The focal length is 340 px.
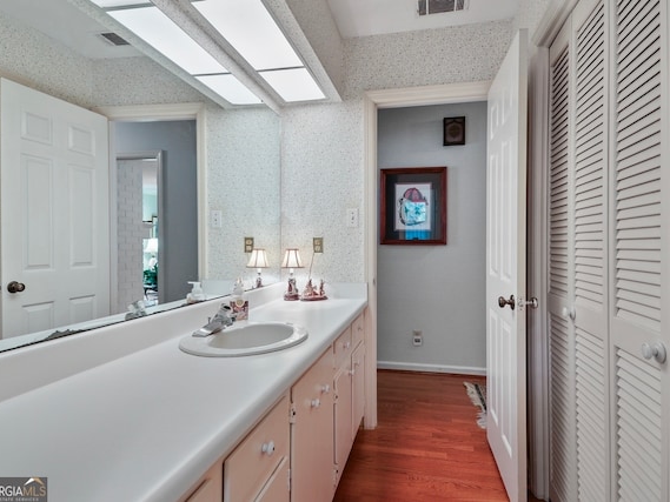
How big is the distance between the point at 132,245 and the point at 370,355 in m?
1.60

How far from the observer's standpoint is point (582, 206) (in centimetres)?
123

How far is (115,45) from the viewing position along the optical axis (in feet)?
3.46

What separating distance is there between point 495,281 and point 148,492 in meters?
1.78

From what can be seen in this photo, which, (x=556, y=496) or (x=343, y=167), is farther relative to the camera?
(x=343, y=167)

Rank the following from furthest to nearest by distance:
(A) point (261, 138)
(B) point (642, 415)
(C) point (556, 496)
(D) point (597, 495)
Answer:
(A) point (261, 138) > (C) point (556, 496) > (D) point (597, 495) > (B) point (642, 415)

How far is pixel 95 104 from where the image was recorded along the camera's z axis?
968 mm

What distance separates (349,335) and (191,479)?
127 cm

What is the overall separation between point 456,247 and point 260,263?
1.79 metres

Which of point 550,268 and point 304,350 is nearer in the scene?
point 304,350

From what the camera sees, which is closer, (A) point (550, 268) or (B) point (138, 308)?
(B) point (138, 308)

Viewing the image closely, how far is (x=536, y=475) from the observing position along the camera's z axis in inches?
61.9

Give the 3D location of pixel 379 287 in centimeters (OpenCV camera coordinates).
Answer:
(43, 34, 324)

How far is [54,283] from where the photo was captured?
89 centimetres

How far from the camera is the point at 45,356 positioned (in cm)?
85

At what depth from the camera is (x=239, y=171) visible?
6.26 feet

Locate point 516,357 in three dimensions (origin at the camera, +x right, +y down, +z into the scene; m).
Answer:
(0.77, 0.46, 1.43)

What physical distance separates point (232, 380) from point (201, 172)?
1.04m

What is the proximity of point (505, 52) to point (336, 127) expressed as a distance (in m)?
1.11

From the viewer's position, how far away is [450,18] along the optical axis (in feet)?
6.59

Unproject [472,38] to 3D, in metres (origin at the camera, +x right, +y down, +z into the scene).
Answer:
(0.84, -1.29, 2.05)

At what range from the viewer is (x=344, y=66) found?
2253 millimetres

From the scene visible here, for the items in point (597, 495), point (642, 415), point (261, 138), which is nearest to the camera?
point (642, 415)
